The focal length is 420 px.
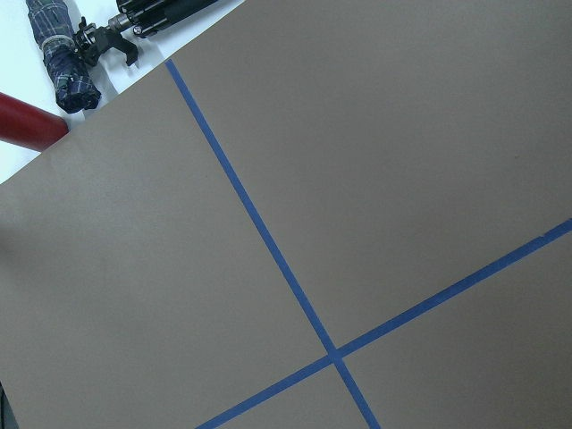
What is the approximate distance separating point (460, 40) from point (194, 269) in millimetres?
380

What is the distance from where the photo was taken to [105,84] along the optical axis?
2.123ft

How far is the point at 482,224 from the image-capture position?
41.2 centimetres

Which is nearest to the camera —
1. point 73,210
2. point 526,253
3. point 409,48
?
point 526,253

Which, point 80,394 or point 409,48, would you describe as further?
point 80,394

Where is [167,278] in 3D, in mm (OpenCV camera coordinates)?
(-140, 72, 490)

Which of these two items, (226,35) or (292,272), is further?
(226,35)

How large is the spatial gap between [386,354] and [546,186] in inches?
8.94

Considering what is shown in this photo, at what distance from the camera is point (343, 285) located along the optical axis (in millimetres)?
440

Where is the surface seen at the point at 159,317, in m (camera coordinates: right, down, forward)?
(-0.149, 0.118, 0.488)

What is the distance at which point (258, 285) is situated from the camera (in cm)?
46.2

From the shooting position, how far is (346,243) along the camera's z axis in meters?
0.44

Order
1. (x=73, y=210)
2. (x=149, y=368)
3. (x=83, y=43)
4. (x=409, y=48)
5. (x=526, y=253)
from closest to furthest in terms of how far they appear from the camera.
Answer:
(x=526, y=253), (x=409, y=48), (x=149, y=368), (x=73, y=210), (x=83, y=43)

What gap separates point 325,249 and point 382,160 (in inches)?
4.42

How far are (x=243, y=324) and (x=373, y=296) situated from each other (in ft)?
0.48

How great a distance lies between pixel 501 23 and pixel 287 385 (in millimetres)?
437

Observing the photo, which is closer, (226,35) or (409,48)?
(409,48)

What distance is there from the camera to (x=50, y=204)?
539 millimetres

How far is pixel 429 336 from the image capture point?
16.35 inches

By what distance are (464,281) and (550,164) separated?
140 mm

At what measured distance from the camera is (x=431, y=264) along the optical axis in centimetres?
42.0

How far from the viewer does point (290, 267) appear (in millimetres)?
455

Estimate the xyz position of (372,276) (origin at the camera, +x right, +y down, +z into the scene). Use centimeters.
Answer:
(8.9, 6.2, 43.3)
